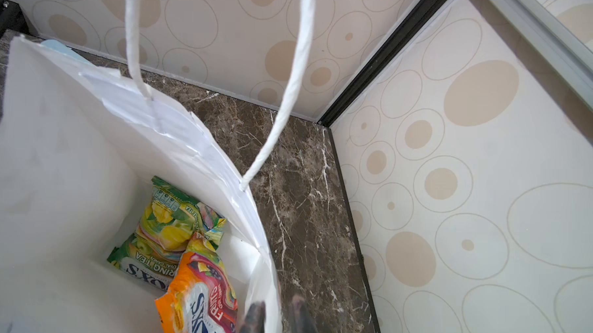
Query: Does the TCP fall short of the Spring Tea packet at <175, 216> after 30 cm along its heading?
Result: No.
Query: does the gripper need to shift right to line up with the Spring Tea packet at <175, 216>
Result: No.
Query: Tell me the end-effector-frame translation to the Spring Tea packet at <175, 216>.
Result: Left by 13.0 cm, down by 7.7 cm, forward by 18.1 cm.
